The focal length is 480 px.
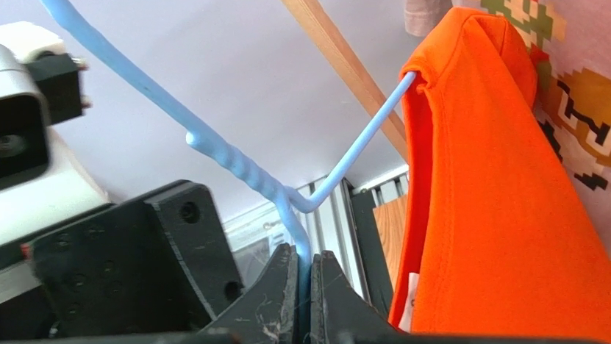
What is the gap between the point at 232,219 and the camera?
0.77m

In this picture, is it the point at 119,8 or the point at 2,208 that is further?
the point at 119,8

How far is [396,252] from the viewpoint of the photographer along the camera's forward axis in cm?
58.5

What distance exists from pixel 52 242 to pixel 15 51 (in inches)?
2.30

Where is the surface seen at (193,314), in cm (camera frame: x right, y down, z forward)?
(-4.1, 5.2, 17.1)

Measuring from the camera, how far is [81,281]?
0.15m

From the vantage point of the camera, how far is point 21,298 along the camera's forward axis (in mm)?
151

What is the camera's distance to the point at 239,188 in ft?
2.33

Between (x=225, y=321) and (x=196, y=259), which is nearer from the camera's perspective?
(x=225, y=321)

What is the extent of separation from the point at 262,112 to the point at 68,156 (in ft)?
1.45

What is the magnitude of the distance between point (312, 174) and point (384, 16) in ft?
0.85

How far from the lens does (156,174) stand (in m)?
0.67

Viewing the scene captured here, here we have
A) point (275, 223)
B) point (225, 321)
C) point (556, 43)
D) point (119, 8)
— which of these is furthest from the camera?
point (275, 223)

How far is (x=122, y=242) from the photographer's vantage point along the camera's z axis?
162 mm

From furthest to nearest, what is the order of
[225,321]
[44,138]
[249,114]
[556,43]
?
[249,114], [556,43], [44,138], [225,321]

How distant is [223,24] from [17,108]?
1.306 ft

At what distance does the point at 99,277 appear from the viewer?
15.8cm

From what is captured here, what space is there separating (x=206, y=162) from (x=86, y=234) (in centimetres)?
51.2

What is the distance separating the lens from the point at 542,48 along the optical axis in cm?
35.1

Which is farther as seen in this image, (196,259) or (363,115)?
(363,115)

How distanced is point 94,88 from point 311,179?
316 mm

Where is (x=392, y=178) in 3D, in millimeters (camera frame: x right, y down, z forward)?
(122, 11, 666)

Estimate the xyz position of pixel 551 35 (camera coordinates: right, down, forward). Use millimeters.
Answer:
(173, -95, 336)
